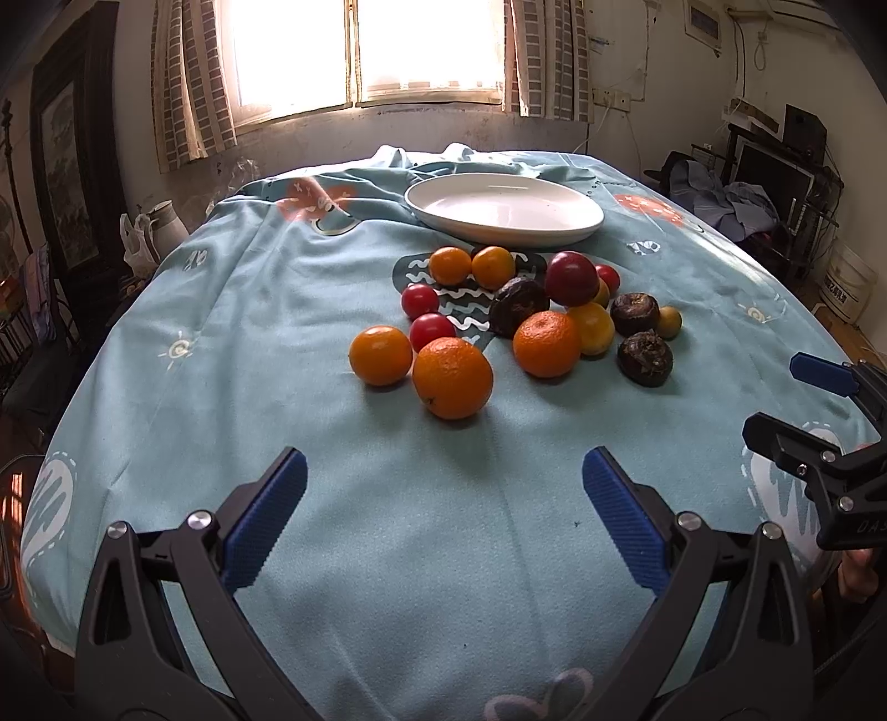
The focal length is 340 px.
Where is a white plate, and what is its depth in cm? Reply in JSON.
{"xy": [494, 208], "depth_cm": 43.2}
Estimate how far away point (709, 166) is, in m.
1.000
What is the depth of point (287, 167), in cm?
105.2
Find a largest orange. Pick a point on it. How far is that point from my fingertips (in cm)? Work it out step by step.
Where the fingertips would meet: pixel (443, 440), depth ≈ 13.1 cm
Largest orange: pixel (450, 374), depth ≈ 17.1 cm
Forward = object depth - fingertip depth = 17.1 - 13.1 = 4.0 cm
Right of the fingertips ≈ 0.4 cm
Down from the fingertips ≈ -2.4 cm
Distance = √(forward² + right² + down²) = √(4.0² + 0.4² + (-2.4)²) = 4.7 cm
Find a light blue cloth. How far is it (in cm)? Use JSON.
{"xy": [444, 572], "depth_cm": 12.3}
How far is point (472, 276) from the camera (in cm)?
31.3
